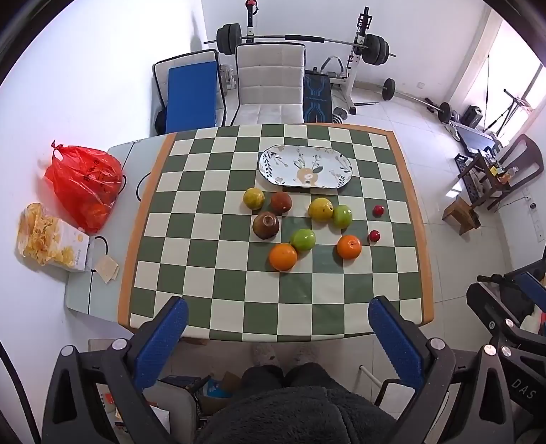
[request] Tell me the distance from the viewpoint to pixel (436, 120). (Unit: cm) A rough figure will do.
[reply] Maybe 199 cm.
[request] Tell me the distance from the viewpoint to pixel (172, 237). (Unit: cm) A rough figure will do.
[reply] Maybe 56 cm.
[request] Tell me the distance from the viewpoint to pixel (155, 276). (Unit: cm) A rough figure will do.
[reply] Maybe 51 cm.
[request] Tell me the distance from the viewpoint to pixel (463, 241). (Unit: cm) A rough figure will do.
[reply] Maybe 131 cm.
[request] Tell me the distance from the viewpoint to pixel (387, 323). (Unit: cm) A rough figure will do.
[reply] Maybe 9 cm.
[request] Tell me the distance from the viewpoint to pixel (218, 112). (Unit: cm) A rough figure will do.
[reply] Maybe 124 cm.
